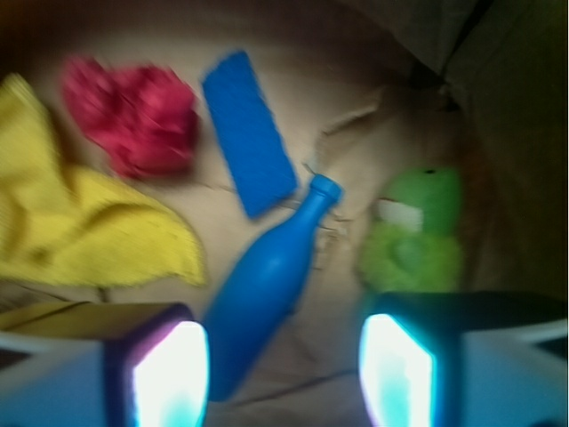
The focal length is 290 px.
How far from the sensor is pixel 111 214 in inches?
5.26

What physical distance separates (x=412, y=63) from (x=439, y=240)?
9.0cm

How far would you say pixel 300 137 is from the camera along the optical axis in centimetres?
15.0

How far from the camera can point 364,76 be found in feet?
0.483

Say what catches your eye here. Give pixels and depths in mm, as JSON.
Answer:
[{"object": "green plush toy", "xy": [413, 237], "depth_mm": 119}, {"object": "blue bottle", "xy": [261, 286], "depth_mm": 124}, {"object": "yellow cloth", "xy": [90, 221], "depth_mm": 130}]

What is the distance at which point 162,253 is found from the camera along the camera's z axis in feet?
0.476

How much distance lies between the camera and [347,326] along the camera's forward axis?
15.1 centimetres

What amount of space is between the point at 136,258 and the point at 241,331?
6.3cm

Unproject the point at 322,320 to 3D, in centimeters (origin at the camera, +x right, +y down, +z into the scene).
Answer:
(2.7, 5.3, 15.1)

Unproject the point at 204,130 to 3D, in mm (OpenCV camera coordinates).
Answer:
(-34, -45, 150)

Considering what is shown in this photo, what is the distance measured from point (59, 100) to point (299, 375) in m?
0.192

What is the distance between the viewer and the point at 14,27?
0.448ft

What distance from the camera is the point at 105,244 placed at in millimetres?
134

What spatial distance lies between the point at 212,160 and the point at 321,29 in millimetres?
86

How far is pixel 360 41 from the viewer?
0.471 feet
